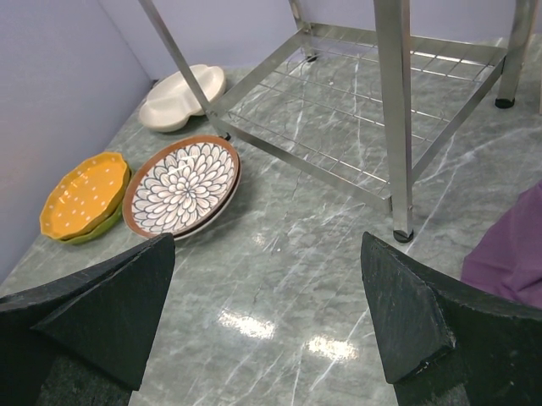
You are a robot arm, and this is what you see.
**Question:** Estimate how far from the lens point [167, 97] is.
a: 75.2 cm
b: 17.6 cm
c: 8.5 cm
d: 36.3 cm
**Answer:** a

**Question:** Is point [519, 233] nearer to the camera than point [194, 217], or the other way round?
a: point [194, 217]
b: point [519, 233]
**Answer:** b

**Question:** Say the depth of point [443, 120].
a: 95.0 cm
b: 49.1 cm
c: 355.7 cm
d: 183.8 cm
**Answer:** b

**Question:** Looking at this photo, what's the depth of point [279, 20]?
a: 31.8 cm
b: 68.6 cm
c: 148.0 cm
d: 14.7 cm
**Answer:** b

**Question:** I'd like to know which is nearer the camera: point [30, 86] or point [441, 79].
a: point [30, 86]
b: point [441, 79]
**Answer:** b

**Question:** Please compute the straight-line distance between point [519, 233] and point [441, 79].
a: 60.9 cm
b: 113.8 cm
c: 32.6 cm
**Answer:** c

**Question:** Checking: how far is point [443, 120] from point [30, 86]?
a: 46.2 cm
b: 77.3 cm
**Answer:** b

